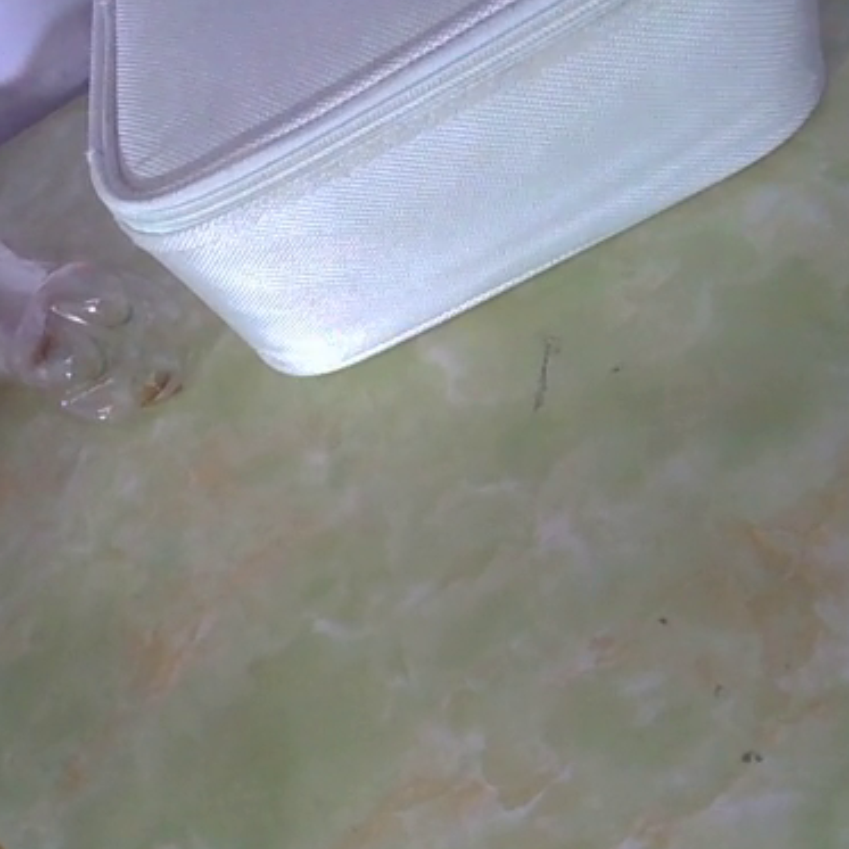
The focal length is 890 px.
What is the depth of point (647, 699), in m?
0.231
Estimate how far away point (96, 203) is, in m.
0.442
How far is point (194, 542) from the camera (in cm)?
32.3
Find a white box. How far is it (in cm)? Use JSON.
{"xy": [349, 158], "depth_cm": 24.4}
